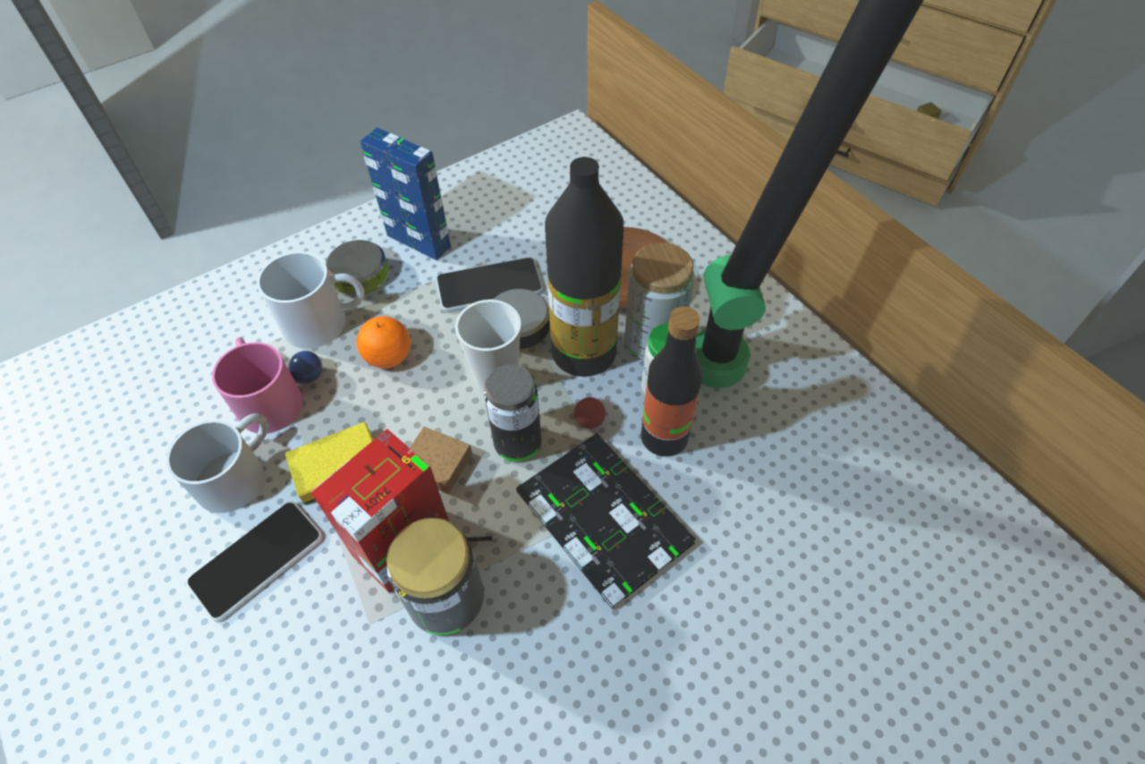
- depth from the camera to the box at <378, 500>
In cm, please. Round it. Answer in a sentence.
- Seen from the camera, the box at <378, 500> lies at a depth of 73 cm.
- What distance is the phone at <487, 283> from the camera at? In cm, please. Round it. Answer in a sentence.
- Looking through the camera, the phone at <487, 283> is about 109 cm away.
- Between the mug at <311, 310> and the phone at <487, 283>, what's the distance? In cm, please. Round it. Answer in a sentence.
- The straight-line distance between the mug at <311, 310> and the phone at <487, 283> is 25 cm.
